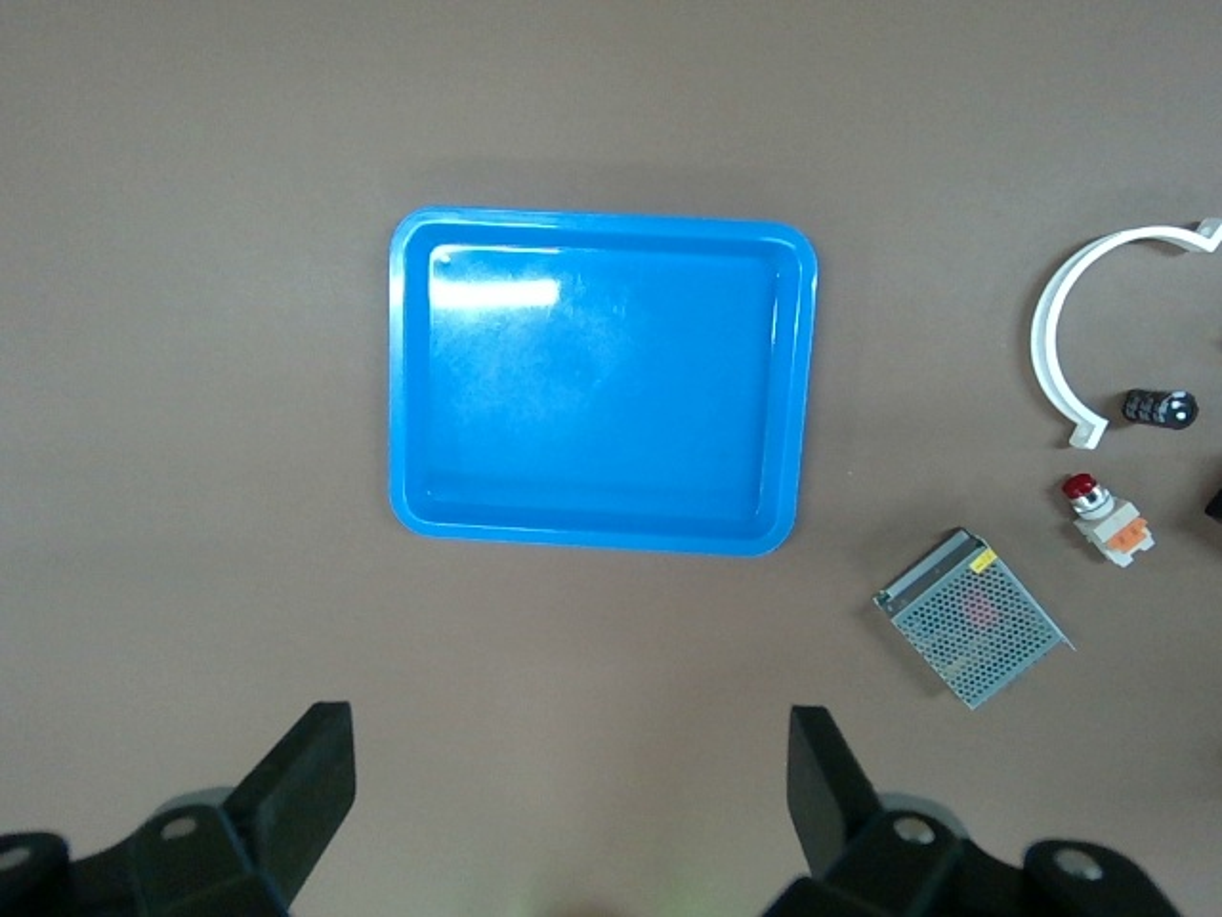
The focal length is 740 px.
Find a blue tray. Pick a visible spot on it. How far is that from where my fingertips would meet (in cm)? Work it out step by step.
Where the fingertips would meet: pixel (570, 746), depth: about 16.4 cm
Blue tray: pixel (600, 371), depth: about 61.7 cm
Forward = object depth - fingertip depth = 61.7 - 16.4 = 45.3 cm
Right of the fingertips: about -0.3 cm
Down from the fingertips: about -14.1 cm
Distance = sqrt(forward^2 + right^2 + down^2) = sqrt(45.3^2 + (-0.3)^2 + (-14.1)^2) = 47.4 cm
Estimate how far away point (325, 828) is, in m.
0.138
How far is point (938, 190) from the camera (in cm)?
58.6
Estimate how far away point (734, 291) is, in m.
0.602
